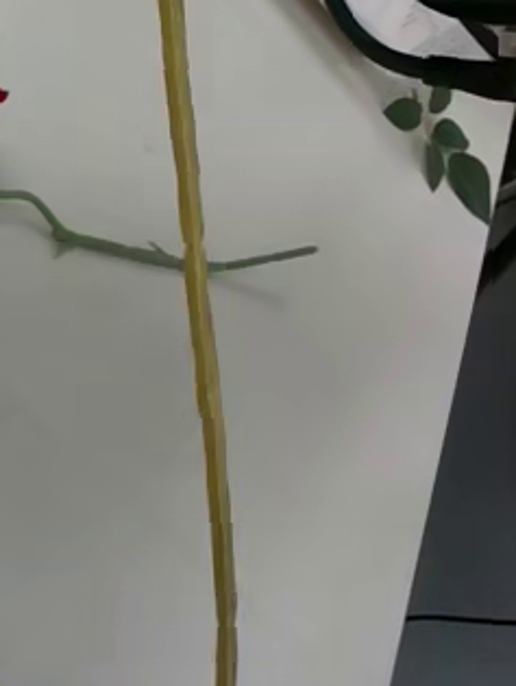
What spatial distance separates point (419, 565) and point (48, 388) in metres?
1.46

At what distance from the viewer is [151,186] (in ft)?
1.58

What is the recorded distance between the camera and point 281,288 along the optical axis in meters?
0.53

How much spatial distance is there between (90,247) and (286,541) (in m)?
0.18

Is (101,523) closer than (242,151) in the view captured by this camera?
Yes

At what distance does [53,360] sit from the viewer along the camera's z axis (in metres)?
0.40

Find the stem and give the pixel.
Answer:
[212,421]

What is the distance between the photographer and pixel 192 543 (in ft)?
1.38

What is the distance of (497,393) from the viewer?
7.092 ft

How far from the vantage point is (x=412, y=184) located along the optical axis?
702mm

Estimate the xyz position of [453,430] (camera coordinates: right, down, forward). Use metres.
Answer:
(0.450, 0.197, 1.969)

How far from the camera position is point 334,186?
0.62 meters

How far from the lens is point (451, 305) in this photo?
0.67 m

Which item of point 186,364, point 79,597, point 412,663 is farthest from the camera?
point 412,663

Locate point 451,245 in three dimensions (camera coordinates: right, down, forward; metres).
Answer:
(0.164, -0.083, 0.710)

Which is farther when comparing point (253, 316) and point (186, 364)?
point (253, 316)

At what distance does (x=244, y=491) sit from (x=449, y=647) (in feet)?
4.60

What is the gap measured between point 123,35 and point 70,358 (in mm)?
221
